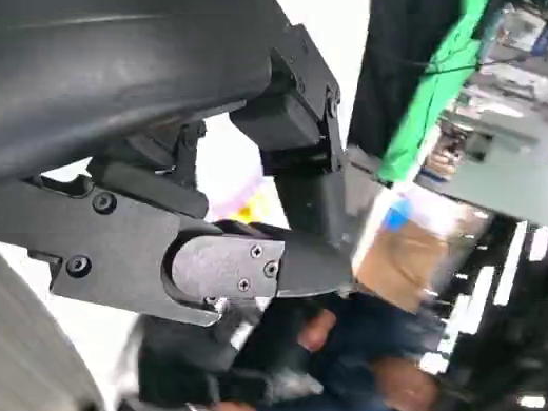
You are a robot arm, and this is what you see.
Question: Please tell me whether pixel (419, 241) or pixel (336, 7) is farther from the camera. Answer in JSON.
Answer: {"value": "pixel (419, 241)"}

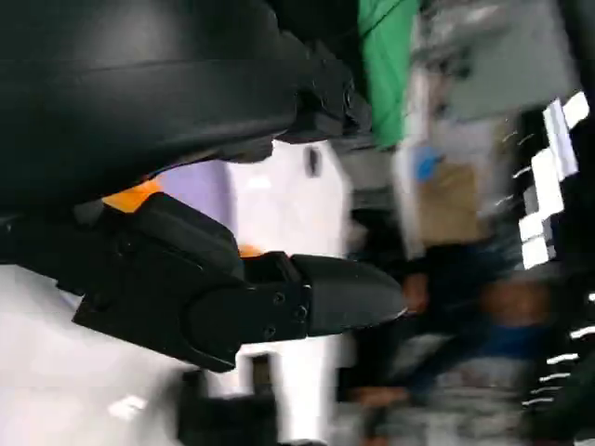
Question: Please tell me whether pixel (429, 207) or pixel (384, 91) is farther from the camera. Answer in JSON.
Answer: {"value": "pixel (429, 207)"}

